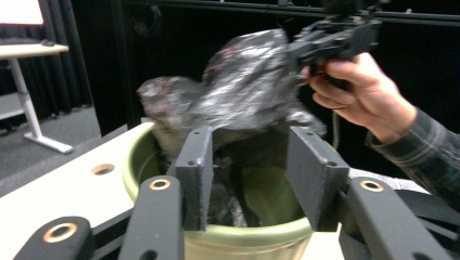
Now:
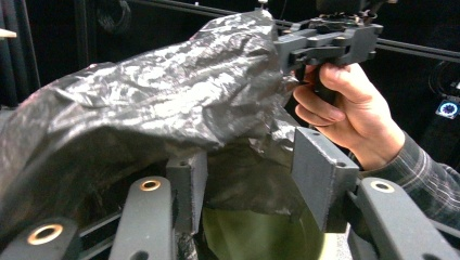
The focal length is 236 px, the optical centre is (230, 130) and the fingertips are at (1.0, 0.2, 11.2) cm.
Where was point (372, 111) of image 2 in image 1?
[379, 92]
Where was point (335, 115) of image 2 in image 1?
[347, 98]
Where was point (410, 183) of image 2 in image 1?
[424, 153]
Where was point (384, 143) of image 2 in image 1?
[395, 119]
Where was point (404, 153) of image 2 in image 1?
[415, 126]
